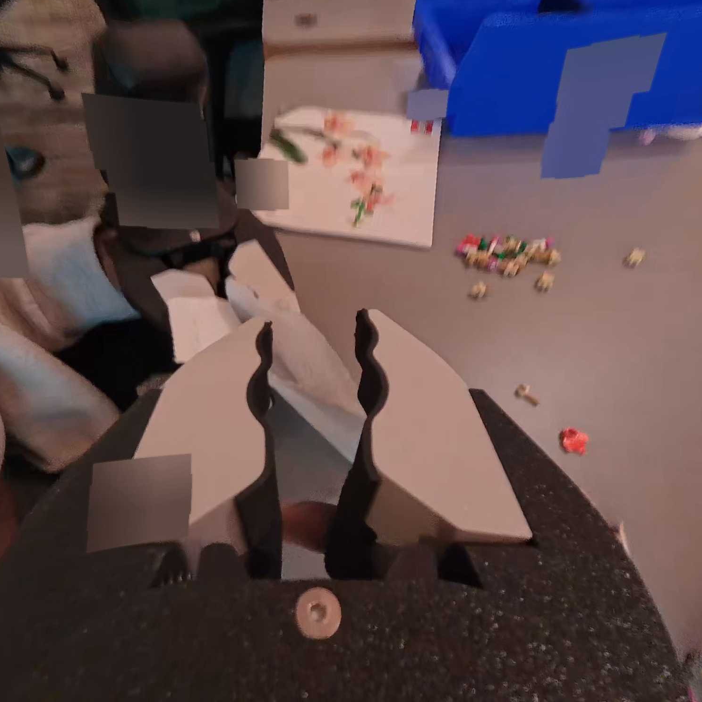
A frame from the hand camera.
Question: Tell me how far it is between pixel 655,508 and the instruction booklet @ 358,176. (Unit: cm)
Answer: 33.2

Question: Of the two, the instruction booklet @ 358,176 and pixel 503,353, which one is farther back?
Answer: instruction booklet @ 358,176

Question: Give me the direct distance from pixel 562,269 to pixel 503,353. (Unit: cm)
Answer: 10.1

Question: Quick sanity check: pixel 531,21 more than 60 cm out from the camera?
Answer: No

Question: What's the camera depth reading for pixel 562,269? (Unit: cm)
Answer: 31.4

Question: What is the distance between the camera and pixel 655,508? (Unit: cm)
Answer: 21.8

Question: Looking at this photo, what's the depth of pixel 688,678? (Unit: cm)
Answer: 17.8

